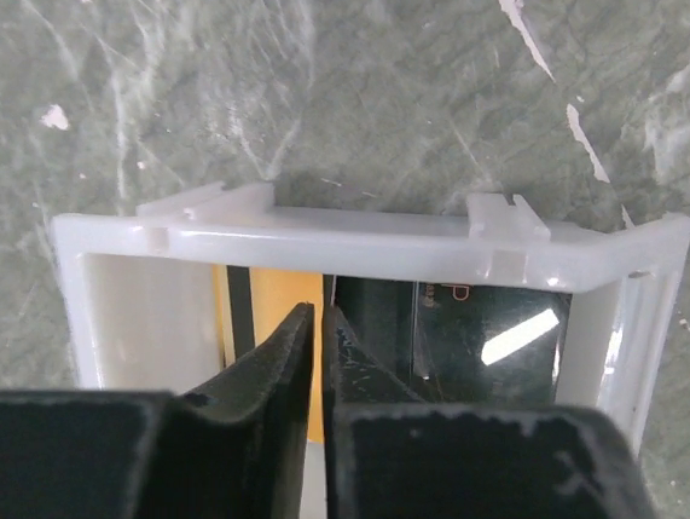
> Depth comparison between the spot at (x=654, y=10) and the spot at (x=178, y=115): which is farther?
the spot at (x=178, y=115)
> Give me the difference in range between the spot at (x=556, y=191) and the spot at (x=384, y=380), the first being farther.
8.6 centimeters
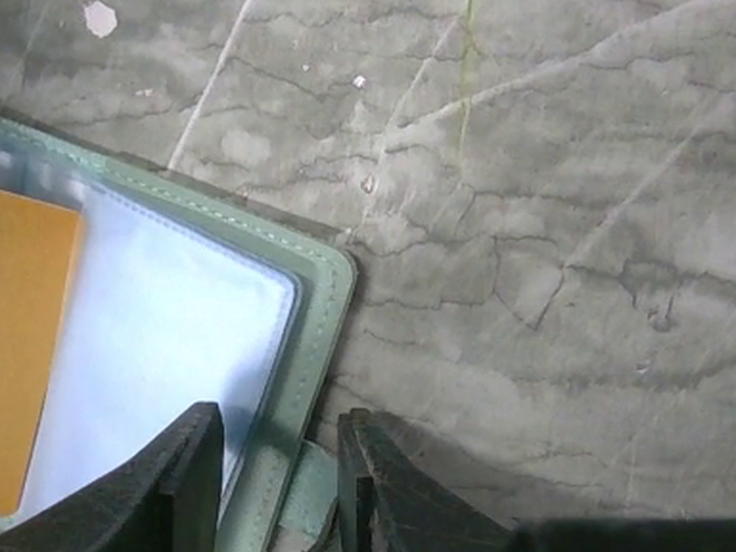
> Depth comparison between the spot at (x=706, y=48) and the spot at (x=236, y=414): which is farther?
the spot at (x=236, y=414)
